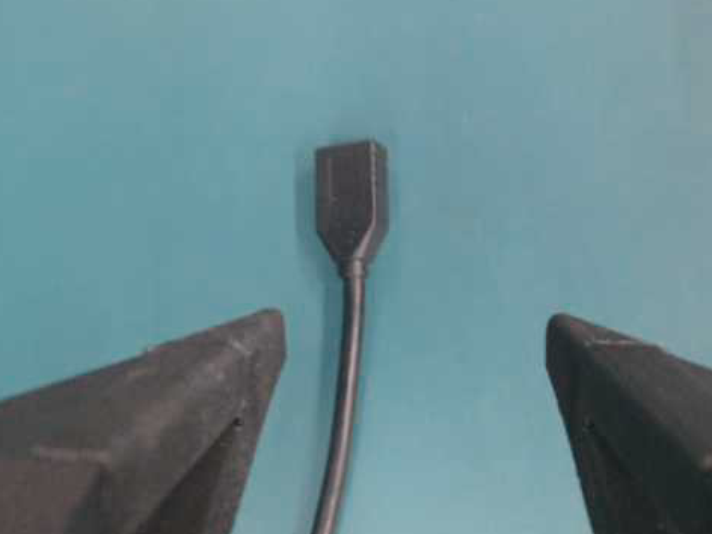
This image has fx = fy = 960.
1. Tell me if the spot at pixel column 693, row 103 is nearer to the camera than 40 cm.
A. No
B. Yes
B.
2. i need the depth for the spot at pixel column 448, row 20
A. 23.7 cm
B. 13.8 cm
A.
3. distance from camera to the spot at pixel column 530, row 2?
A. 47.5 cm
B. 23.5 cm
B.
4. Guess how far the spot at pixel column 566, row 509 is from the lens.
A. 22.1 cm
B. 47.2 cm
A.
